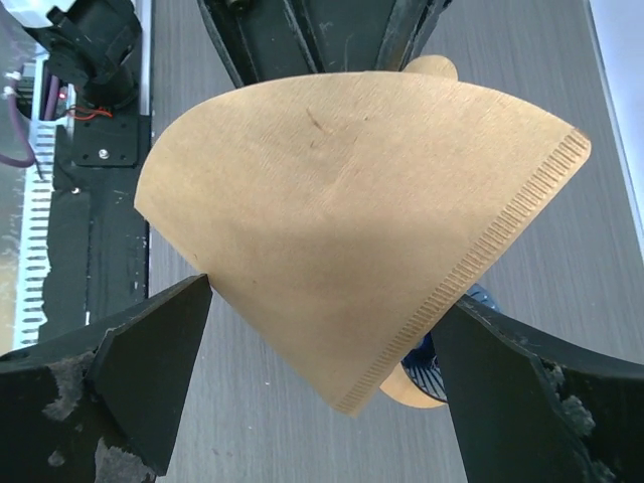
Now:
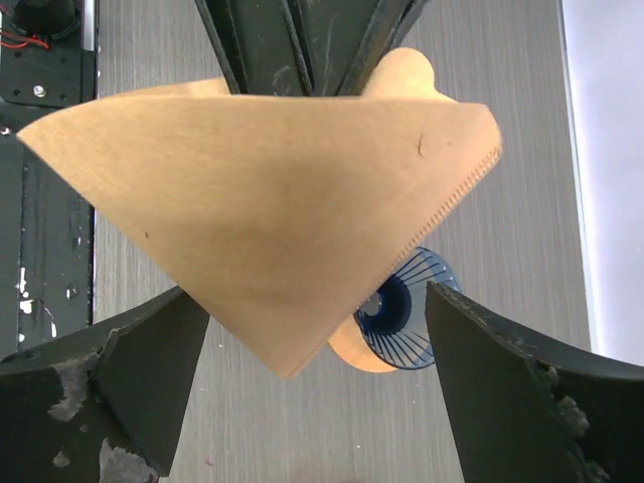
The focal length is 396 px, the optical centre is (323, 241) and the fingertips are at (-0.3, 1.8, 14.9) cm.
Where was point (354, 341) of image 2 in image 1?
[397, 376]
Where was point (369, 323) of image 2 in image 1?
[413, 356]
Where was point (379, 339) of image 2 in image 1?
[422, 372]
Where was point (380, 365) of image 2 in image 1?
[426, 400]
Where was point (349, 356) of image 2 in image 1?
[394, 391]
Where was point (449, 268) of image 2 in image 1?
[491, 295]
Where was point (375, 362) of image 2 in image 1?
[420, 397]
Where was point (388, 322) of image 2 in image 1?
[432, 355]
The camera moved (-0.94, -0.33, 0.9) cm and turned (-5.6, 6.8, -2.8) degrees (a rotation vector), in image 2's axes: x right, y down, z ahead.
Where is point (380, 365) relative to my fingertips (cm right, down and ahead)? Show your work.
Same point in image 1: (426, 400)
Lens distortion: small
Without the rotation = (426, 400) rotated by (5.6, -6.8, 2.8) degrees = (368, 357)
Parallax in x = 368 - 380 = -12 px
Pixels from centre = 368 - 323 = 45 px
Depth = (focal length × move right - pixels from centre × move ahead) / parallax = (396 × (-0.94) - 45 × 0.9) / (-12) = (-372.24 - 40.5) / (-12) = -412.74 / (-12) = 34.4 cm
Right of the camera ≈ 5.0 cm
Down from the camera ≈ 10.9 cm
From the fingertips = (right, down, depth) - fingertips = (5.0, 10.9, 34.4) - (-0.3, 1.8, 14.9) = (5.3, 9.1, 19.5) cm
Would the fingertips close on that exact spot? no
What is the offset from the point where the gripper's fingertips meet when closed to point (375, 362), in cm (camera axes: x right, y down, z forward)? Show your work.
Same point in image 1: (420, 397)
Lens distortion: small, but the point shifts too little to triangulate reliably
Depth by eye ≈ 34.4 cm
Right of the camera = (x - centre x) × depth / focal length = (375 - 323) × 34.4 / 396 = 4.5 cm
Down from the camera = (y - centre y) × depth / focal length = (362 - 241) × 34.4 / 396 = 10.5 cm
From the fingertips = (right, down, depth) - fingertips = (4.5, 10.5, 34.4) - (-0.3, 1.8, 14.9) = (4.8, 8.7, 19.5) cm
Would the fingertips close on that exact spot? no
